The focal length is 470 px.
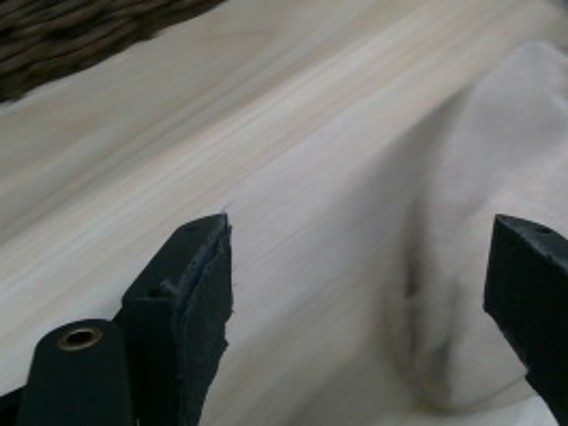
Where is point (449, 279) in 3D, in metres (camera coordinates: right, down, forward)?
(0.049, 0.020, 0.134)

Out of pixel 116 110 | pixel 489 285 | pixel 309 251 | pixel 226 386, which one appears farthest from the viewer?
pixel 116 110

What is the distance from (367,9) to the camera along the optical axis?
200 millimetres

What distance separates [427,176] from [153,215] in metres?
0.090

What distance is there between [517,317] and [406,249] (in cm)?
6.1

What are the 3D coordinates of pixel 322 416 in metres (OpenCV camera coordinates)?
(0.010, 0.053, 0.120)

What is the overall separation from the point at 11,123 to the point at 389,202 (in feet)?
0.417

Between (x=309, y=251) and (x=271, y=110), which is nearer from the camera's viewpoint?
(x=309, y=251)

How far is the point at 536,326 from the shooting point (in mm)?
78

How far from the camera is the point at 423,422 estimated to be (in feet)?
0.392

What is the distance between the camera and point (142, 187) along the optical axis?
151mm

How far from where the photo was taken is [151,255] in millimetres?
140

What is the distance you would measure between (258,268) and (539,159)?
4.01 inches

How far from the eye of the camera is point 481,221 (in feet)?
0.445

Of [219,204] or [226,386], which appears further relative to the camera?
[219,204]

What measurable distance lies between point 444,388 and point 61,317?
106 millimetres

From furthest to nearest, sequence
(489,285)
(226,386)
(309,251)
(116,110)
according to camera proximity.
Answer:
1. (116,110)
2. (309,251)
3. (226,386)
4. (489,285)

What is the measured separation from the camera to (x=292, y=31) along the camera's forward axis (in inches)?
7.50

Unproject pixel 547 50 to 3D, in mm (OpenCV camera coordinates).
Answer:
(102, -63, 172)

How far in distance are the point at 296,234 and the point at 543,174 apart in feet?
0.280

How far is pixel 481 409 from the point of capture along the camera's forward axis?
0.121 metres

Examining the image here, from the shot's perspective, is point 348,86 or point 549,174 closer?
point 549,174

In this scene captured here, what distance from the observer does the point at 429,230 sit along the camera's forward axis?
0.144 meters
